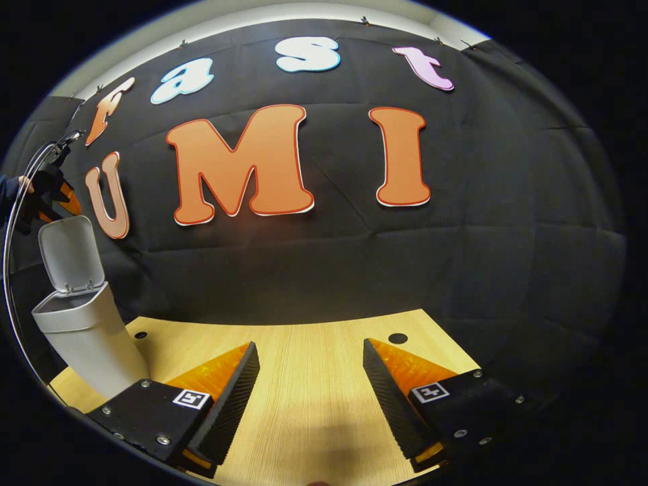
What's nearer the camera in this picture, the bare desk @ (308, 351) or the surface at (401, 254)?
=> the bare desk @ (308, 351)
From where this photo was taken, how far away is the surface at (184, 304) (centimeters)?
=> 55.4 centimeters
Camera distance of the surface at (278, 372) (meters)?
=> 0.398 meters
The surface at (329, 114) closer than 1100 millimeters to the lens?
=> yes
